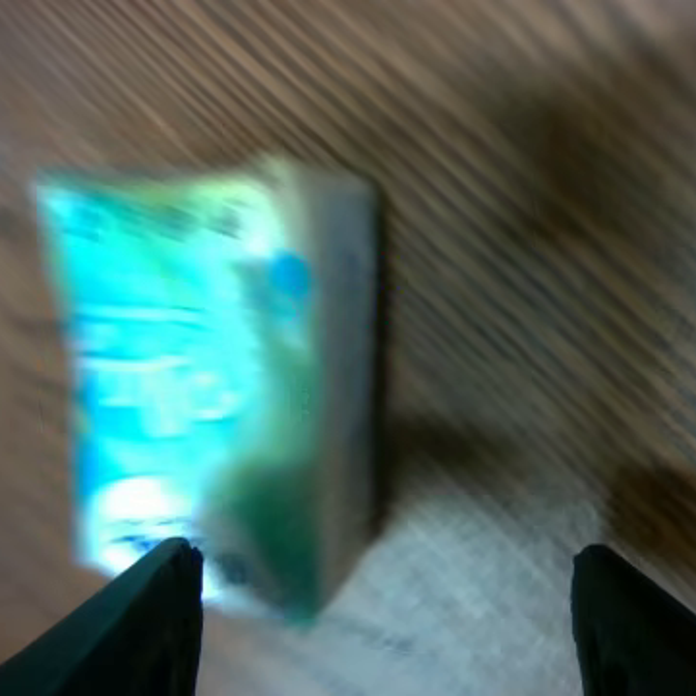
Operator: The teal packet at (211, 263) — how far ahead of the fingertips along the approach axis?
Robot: 0.016 m.
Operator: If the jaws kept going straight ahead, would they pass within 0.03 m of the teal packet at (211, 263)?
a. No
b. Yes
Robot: a.
